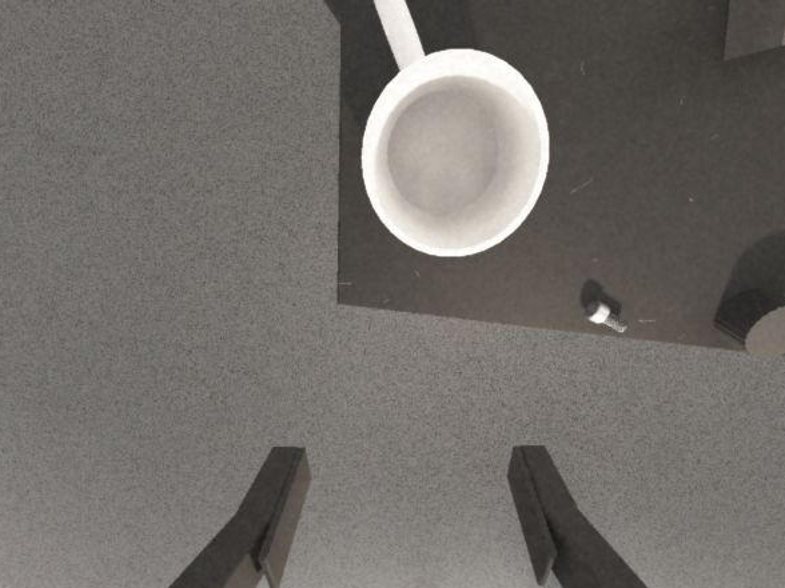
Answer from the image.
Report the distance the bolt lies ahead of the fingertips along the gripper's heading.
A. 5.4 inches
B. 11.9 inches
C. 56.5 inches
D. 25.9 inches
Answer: A. 5.4 inches
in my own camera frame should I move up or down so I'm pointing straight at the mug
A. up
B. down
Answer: A. up
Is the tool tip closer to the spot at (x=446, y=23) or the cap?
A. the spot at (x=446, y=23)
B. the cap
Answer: A. the spot at (x=446, y=23)
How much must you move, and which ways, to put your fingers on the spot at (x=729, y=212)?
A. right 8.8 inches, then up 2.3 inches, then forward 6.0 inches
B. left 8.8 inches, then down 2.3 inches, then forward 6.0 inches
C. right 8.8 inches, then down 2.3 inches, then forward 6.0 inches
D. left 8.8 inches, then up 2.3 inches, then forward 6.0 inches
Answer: A. right 8.8 inches, then up 2.3 inches, then forward 6.0 inches
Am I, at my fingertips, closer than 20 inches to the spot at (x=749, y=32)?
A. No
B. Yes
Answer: B. Yes
